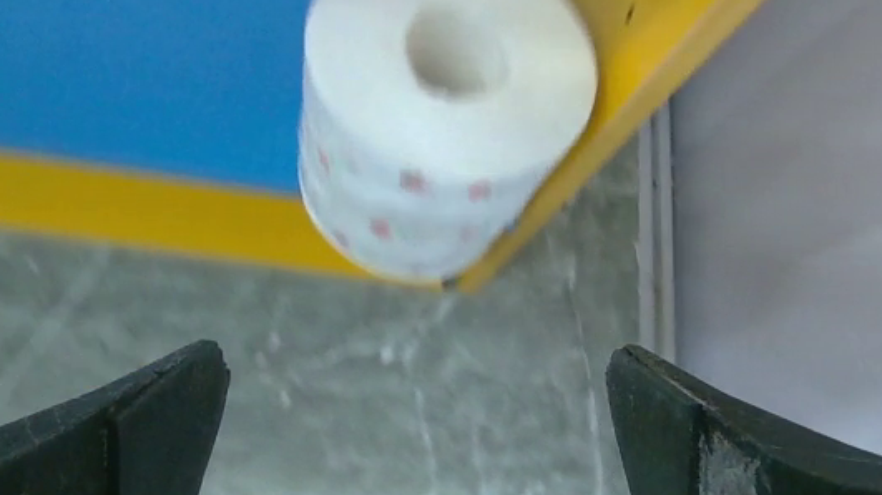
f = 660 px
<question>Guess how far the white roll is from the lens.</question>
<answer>256 millimetres</answer>
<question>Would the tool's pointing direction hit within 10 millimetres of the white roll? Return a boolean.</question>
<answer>False</answer>
